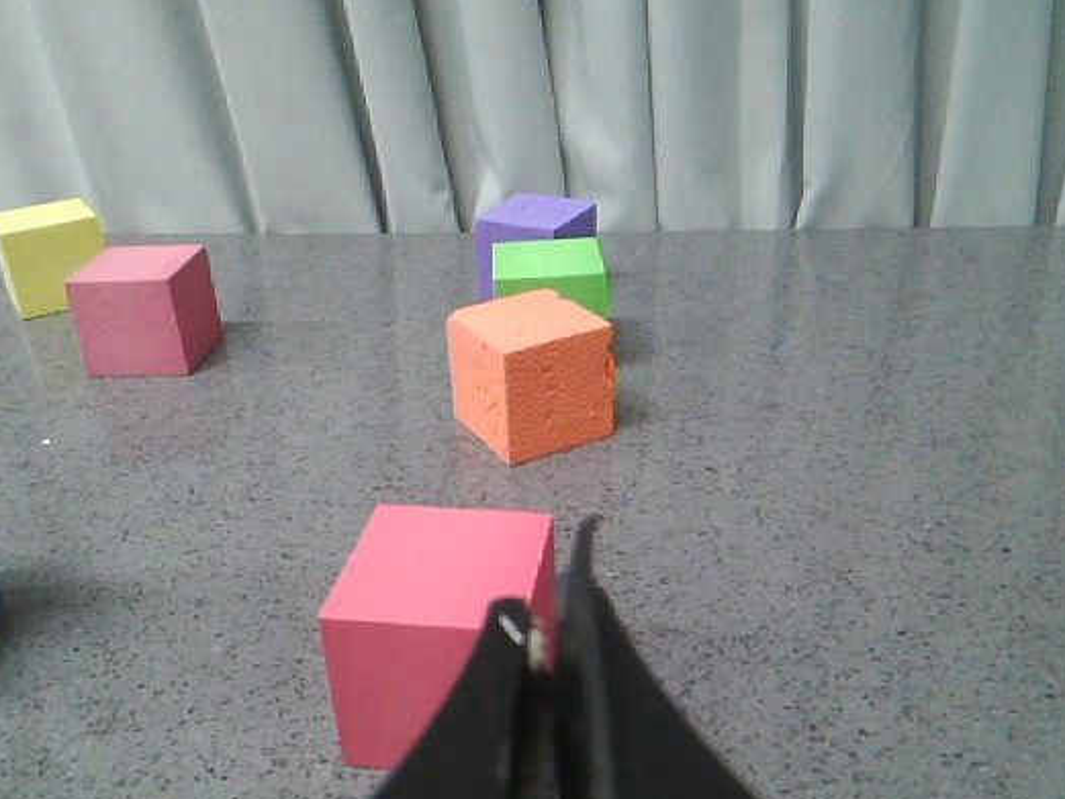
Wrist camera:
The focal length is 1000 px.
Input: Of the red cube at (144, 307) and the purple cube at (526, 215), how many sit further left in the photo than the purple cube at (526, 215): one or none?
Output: One
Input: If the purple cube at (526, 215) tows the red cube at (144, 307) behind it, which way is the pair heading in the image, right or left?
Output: Right
